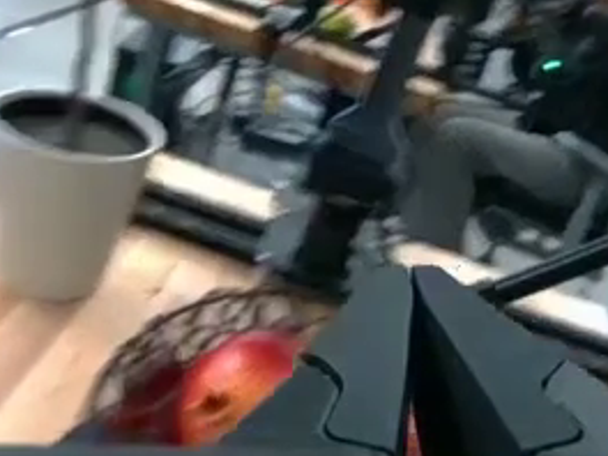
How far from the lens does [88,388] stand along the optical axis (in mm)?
555

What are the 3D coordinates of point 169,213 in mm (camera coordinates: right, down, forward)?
(-138, -17, 783)

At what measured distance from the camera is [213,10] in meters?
1.73

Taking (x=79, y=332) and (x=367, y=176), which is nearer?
(x=79, y=332)

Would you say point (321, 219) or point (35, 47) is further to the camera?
point (35, 47)

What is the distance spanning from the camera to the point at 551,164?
2.19 m

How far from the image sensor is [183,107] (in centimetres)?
236.6

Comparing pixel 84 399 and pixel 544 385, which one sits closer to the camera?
pixel 544 385

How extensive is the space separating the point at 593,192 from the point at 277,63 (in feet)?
3.62

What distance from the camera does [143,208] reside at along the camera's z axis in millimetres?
776

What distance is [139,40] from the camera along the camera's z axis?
79.68 inches

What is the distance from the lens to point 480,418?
7.1cm

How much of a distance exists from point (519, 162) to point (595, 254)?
1.52 m

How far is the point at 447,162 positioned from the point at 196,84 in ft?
2.77

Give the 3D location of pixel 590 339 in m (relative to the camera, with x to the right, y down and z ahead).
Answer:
(0.308, 0.119, 0.790)

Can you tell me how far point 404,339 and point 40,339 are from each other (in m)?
0.55

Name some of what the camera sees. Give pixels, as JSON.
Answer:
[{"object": "person", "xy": [604, 74]}]

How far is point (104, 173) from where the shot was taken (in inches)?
22.22
